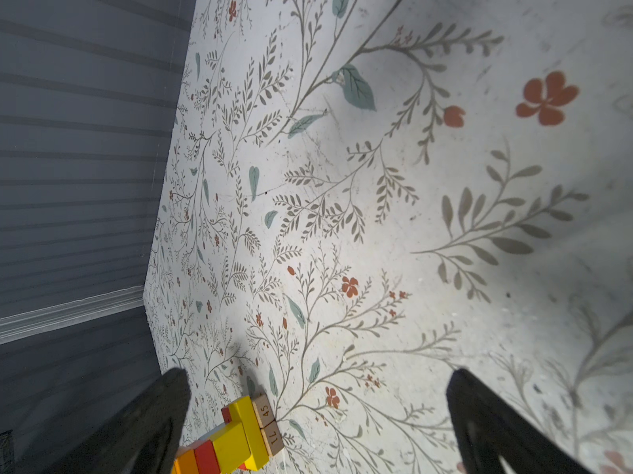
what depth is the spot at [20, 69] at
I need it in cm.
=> 29.5 cm.
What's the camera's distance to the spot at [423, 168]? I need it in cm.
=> 12.9 cm.
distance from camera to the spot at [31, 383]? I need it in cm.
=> 65.8 cm.
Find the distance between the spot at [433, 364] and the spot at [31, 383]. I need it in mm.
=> 955 mm.
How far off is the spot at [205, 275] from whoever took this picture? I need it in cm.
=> 37.7 cm.
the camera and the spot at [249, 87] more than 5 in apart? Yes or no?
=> Yes.
